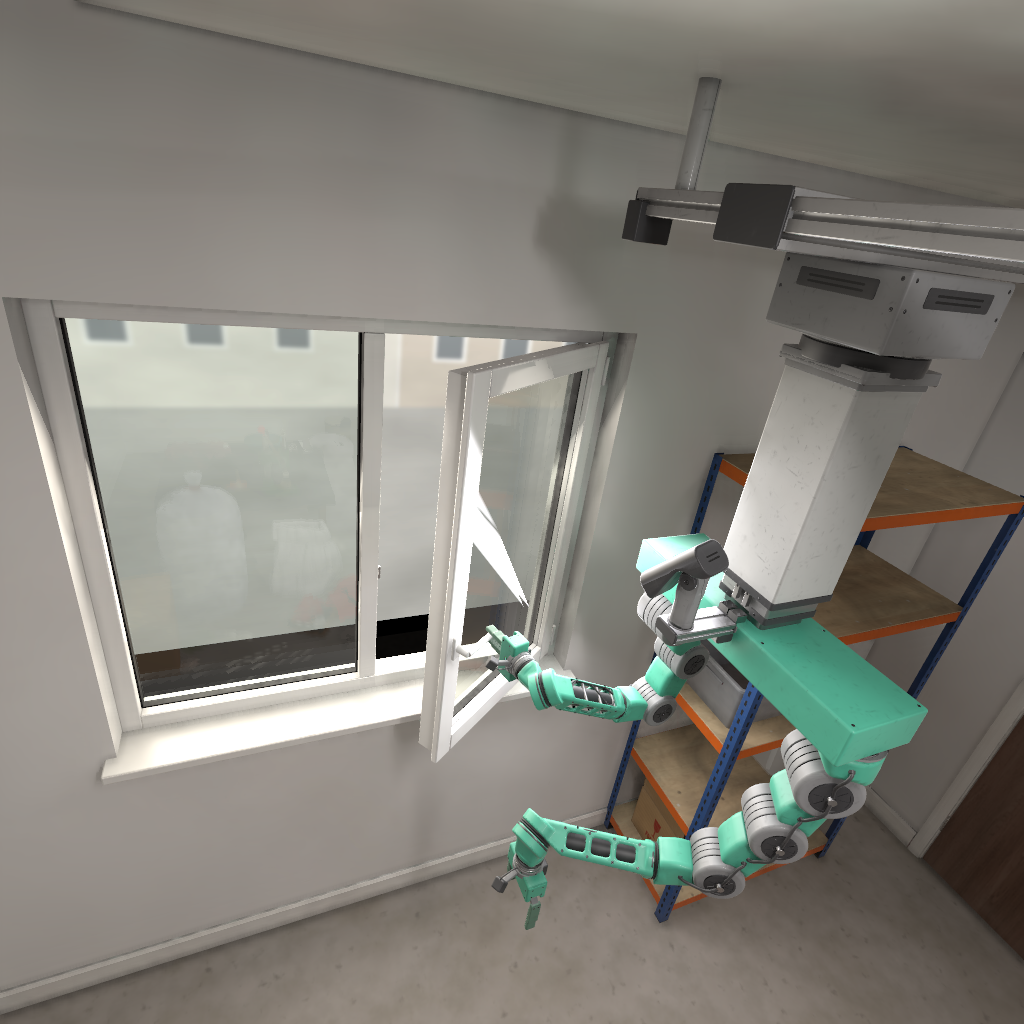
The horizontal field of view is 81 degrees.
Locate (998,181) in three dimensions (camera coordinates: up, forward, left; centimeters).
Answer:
(77.2, 139.4, -113.6)

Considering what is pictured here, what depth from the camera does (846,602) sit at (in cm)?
200.5

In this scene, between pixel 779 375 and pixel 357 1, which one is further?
pixel 779 375

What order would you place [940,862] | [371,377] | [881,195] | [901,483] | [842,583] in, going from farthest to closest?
[940,862] → [842,583] → [901,483] → [881,195] → [371,377]

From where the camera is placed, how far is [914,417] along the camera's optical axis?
218.1 centimetres

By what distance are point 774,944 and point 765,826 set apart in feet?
5.686

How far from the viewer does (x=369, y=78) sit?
3.625 ft

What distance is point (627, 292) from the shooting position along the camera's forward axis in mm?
1509

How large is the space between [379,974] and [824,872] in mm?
1910

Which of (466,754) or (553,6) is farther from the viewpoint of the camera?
(466,754)

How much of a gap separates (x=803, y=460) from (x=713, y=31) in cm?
60.9

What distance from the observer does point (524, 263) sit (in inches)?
54.15

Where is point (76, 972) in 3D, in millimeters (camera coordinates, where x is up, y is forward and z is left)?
(-1455, 1887, 1376)

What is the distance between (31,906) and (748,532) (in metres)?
2.203

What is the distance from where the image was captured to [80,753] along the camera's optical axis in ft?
5.047

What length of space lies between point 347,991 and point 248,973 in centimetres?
34.2

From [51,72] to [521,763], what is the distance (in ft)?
7.388

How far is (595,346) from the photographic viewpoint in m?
1.562

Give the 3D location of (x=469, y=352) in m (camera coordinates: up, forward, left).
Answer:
(0.875, 3.273, 0.233)

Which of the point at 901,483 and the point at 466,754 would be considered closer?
the point at 901,483

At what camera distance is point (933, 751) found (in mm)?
2652

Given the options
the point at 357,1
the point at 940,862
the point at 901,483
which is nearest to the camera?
the point at 357,1

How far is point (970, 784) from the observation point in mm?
2519
